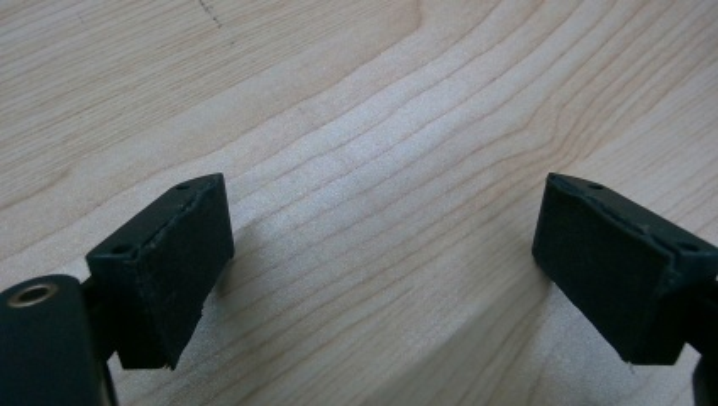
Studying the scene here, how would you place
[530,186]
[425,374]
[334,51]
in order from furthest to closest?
[334,51] → [530,186] → [425,374]

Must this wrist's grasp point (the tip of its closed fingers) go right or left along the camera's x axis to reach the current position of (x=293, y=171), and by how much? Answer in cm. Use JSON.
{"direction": "left", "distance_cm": 3.0}

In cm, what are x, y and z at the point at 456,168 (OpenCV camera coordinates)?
(3.0, -1.1, 11.3)

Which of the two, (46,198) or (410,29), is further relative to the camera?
(410,29)

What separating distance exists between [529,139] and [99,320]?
0.12 metres

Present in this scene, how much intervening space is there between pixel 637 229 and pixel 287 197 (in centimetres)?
8.3

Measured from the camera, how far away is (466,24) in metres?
0.14

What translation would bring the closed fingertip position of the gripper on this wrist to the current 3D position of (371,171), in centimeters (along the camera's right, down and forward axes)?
(-0.6, -1.2, 0.1)

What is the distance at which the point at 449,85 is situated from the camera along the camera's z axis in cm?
12.6

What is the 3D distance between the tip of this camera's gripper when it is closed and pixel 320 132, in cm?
3.3

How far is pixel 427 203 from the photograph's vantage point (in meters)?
0.11

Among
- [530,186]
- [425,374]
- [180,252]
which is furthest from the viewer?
[530,186]

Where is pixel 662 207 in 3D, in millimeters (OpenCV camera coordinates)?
(91, 1, 110)

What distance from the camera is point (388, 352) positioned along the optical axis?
92 mm

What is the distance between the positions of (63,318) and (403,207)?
0.262 feet

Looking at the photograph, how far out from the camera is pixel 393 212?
0.11 metres

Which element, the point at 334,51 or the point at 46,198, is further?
the point at 334,51

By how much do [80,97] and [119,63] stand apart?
17 mm

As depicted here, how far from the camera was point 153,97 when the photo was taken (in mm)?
122

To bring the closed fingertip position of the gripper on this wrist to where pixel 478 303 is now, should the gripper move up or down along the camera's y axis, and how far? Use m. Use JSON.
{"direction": "down", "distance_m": 0.025}

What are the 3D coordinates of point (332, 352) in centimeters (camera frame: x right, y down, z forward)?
(-0.7, 3.7, 9.2)

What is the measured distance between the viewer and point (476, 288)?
0.325 ft

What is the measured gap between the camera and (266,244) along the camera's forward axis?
0.337 feet

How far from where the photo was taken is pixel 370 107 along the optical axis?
0.400ft

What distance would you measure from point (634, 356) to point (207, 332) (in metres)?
0.09

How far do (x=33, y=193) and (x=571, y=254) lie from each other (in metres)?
0.15

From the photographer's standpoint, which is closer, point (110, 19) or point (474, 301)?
point (474, 301)
